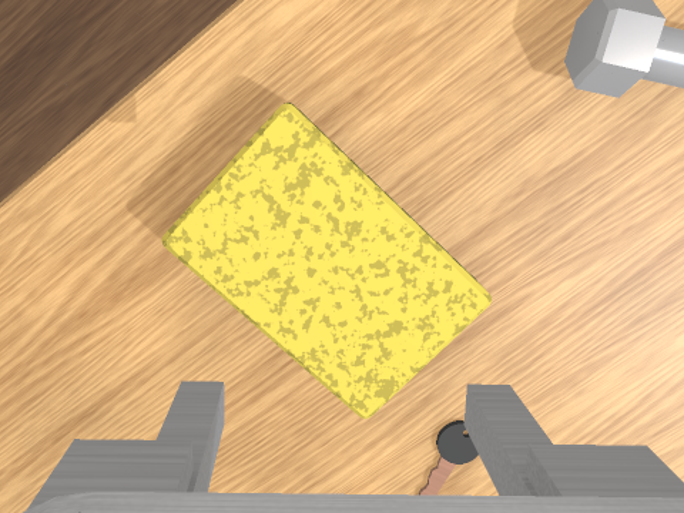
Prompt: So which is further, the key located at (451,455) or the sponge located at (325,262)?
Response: The key is farther.

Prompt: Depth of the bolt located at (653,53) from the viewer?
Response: 23.1 centimetres or so.

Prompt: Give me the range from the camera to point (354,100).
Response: Looks like 25.9 centimetres.

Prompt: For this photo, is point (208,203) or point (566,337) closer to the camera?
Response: Going with point (208,203).

